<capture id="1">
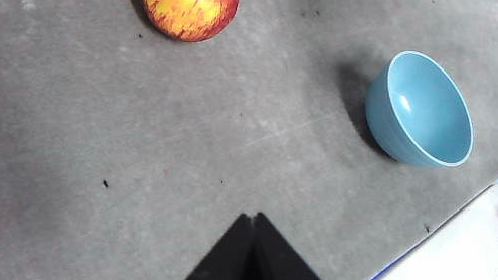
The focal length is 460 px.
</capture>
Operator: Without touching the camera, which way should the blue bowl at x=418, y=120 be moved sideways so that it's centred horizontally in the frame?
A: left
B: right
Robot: A
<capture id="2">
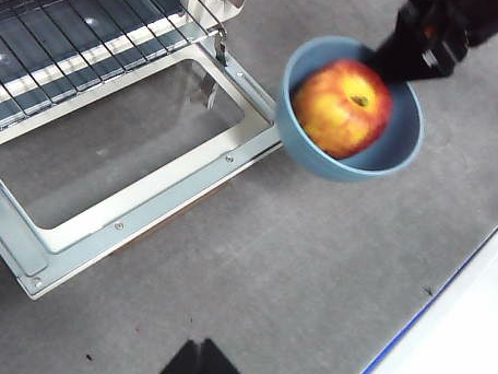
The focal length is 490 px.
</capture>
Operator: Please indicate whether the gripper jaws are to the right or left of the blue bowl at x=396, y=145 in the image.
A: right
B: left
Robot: B
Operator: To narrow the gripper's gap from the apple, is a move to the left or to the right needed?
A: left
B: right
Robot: B
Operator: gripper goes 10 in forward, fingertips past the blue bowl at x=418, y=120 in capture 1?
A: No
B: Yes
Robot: A
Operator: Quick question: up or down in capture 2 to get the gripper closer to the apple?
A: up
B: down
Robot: A
